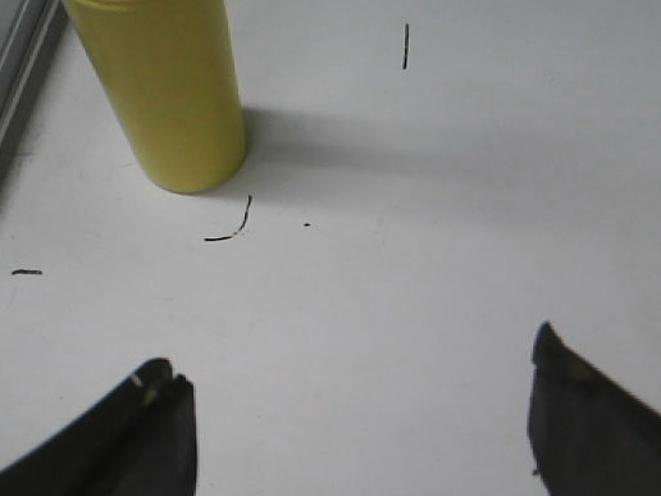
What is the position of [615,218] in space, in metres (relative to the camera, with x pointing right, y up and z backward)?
(0.166, 0.017, -0.365)

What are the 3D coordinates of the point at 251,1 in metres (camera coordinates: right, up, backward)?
(-0.053, 0.166, -0.424)

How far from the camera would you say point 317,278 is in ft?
1.128

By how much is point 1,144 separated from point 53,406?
157 millimetres

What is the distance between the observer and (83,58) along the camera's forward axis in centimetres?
39.6

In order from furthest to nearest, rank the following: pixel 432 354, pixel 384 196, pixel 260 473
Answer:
pixel 384 196 > pixel 432 354 > pixel 260 473

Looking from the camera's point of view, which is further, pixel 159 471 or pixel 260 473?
pixel 260 473

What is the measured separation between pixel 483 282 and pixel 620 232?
88mm

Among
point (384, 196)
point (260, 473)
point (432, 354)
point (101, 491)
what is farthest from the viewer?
point (384, 196)

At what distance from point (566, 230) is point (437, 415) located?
0.133m

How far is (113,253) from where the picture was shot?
34.5cm

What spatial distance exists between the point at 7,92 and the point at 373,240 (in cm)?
21.8

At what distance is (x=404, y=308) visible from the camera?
1.110ft

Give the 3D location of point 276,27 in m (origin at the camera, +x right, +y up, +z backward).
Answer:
(-0.036, 0.146, -0.415)

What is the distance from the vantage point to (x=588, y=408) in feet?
0.296

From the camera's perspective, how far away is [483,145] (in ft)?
1.257

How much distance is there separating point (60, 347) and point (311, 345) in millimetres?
125

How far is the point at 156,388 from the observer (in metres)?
0.100

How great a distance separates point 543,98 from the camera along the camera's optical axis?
1.310 feet

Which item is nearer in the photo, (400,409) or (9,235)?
(400,409)

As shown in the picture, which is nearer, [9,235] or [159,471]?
[159,471]

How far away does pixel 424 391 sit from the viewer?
320 mm

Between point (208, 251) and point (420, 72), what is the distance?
180 mm
